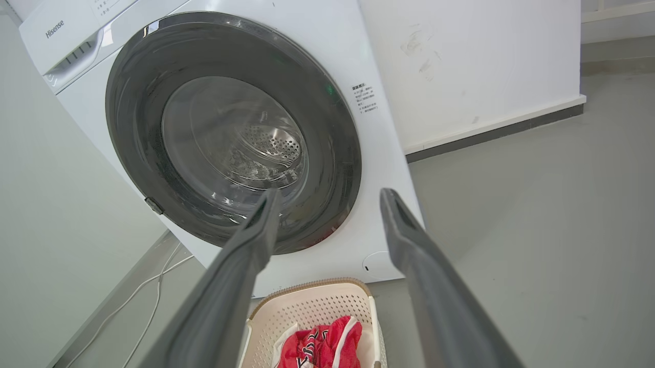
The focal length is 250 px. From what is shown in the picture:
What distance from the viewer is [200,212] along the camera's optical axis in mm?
582

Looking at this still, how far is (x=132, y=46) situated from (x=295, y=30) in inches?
9.86

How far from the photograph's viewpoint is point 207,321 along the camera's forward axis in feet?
0.20

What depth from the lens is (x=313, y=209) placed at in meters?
0.52

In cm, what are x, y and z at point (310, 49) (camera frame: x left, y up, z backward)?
(2.1, 19.7, -37.7)

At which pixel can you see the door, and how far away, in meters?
(233, 133), 0.532 meters

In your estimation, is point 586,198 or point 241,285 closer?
point 241,285

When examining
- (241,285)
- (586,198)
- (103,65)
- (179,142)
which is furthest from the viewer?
(586,198)

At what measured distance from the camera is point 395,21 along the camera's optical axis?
82.9 centimetres

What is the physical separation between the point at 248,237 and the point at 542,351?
2.035 feet

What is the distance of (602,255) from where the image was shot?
0.52m

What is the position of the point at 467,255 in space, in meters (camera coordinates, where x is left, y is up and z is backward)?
(-0.370, -0.189, -0.653)

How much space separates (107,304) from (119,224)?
1.178 feet

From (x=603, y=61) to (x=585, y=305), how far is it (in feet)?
3.88

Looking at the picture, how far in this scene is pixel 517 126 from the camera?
0.96 m

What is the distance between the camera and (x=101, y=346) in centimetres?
95.2

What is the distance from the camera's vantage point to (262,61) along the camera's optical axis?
0.36 meters

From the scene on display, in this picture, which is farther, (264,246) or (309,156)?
(309,156)
